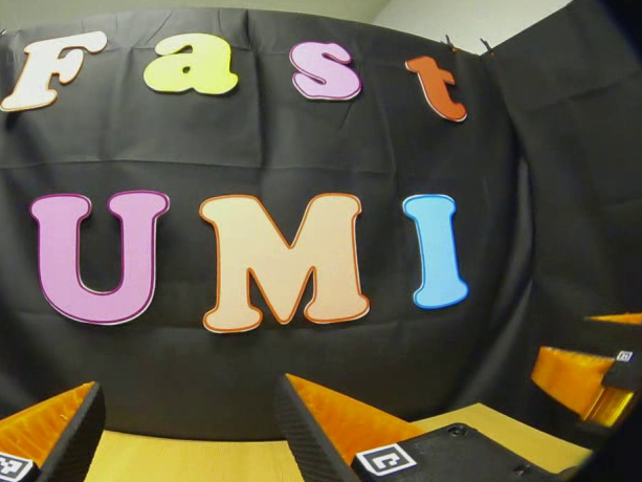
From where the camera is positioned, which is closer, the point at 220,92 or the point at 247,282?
the point at 247,282

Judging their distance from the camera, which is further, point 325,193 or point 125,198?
point 325,193

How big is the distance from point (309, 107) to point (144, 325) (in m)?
0.68

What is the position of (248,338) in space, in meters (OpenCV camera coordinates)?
(-0.130, 0.217, 0.618)

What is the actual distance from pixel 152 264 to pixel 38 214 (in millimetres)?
272

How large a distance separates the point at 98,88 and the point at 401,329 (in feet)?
3.12

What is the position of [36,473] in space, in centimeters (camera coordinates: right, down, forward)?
(-6.4, 7.4, 4.3)

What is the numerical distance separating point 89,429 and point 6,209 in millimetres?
680

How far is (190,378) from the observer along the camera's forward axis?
577 millimetres

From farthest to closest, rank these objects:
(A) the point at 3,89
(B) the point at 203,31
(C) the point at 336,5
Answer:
(C) the point at 336,5, (B) the point at 203,31, (A) the point at 3,89

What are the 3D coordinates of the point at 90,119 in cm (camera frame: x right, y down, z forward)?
(-49.0, -32.1, 57.1)

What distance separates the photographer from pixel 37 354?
0.46m

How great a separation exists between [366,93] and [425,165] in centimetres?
26.2

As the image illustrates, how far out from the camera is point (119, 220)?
1.773ft

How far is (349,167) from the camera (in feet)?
2.43

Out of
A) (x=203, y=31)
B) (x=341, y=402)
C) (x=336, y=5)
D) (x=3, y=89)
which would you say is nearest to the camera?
(x=341, y=402)

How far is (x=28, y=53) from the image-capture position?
1.749 feet

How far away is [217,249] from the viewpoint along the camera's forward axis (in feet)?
1.99

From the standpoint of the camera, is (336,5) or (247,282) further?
(336,5)

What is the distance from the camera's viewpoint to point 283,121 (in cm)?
74.0

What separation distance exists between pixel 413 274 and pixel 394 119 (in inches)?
16.93

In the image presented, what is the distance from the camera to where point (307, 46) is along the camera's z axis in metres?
0.83

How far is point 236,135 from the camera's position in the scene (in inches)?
26.82
